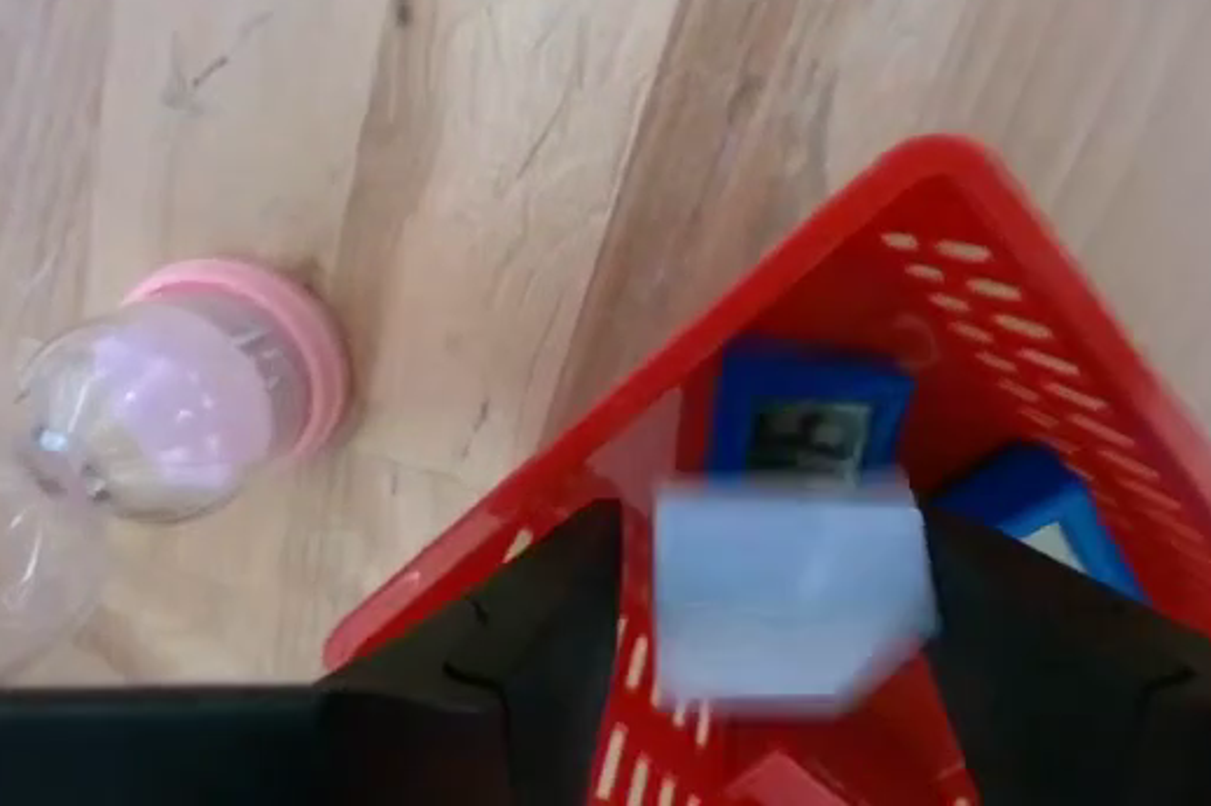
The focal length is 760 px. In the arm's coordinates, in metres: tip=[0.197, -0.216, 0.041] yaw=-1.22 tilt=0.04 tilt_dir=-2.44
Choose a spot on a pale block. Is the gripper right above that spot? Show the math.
Pale block: at (784, 589)
Going straight down, the gripper lands at: (761, 525)
Gap right in the picture ≈ 0.000 m
Gap up in the picture ≈ 0.003 m
Picture right, in the arm's axes = (cos(yaw), sin(yaw)) = (cos(-1.22), sin(-1.22)) = (0.344, -0.939)
Picture up, in the arm's axes = (-sin(yaw), cos(yaw)) = (0.939, 0.344)
Move = gap right × picture right + gap up × picture up = 0.000 × (0.344, -0.939) + 0.003 × (0.939, 0.344) = (0.003, 0.001) m
New position = tip + move = (0.197, -0.216) + (0.003, 0.001) = (0.200, -0.215) m
Distance to move = √(0.003² + 0.001²) = 0.003 m
Lined up (within 0.02 m)? 0.003 < 0.02, so yes
